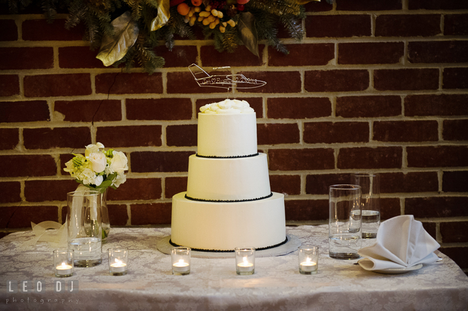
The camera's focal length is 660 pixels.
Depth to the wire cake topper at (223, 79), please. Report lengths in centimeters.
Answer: About 202.3 cm.
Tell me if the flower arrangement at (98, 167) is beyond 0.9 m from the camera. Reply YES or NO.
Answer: YES.
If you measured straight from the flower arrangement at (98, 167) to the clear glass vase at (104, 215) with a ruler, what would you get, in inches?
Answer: About 5.9 in.
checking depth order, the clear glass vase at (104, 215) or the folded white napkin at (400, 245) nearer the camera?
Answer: The folded white napkin.
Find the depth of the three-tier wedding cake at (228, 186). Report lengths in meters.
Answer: About 1.656 m.
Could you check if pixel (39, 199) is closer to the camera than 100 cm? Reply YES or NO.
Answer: NO.
